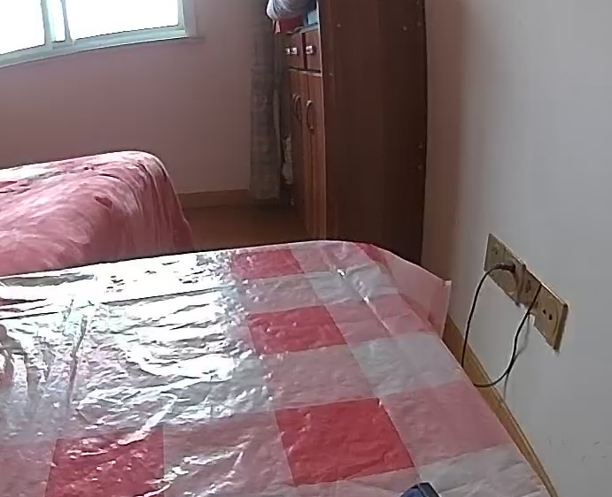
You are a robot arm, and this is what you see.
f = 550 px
Query: From the viewpoint of this shot, is the surface at (98, 280) under 200 mm away? Reply YES or NO.
Result: NO
Query: Estimate the camera's range to the wall socket at (529, 290). Roughly is fine.
Result: 1037 mm
Query: The surface at (253, 20) further away than the surface at (496, 178)? Reply YES or NO.
Result: YES
Query: Estimate the distance from the camera to the brown cabinet at (356, 113). Roughly is fine.
Result: 1555 mm
Query: Measured from the camera, is the surface at (138, 56) farther than the surface at (579, 164)? Reply YES or NO.
Result: YES
Query: i need the depth for the surface at (189, 128)
Roughly is fine.
Result: 2607 mm
